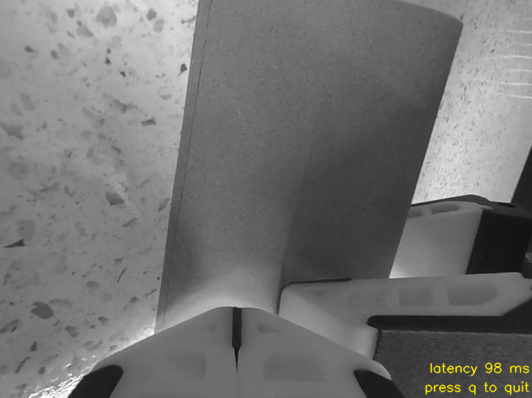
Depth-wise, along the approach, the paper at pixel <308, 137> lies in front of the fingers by thirty-two millimetres.
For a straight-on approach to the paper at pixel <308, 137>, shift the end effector nineteen millimetres right and forty millimetres up.
